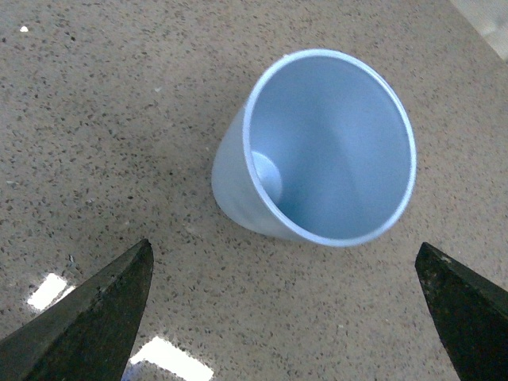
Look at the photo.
In this image, the blue cup located at (314, 164) sits on the gripper's right.
The depth at the blue cup located at (314, 164) is 0.194 m.
